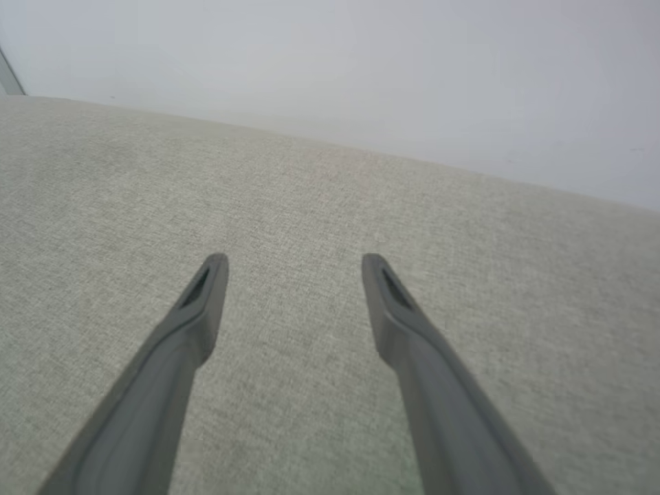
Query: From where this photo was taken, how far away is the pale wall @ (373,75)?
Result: 397mm
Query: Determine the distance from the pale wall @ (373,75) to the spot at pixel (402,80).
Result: 34mm
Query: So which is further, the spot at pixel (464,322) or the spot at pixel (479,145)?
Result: the spot at pixel (479,145)
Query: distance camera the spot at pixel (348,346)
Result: 145mm
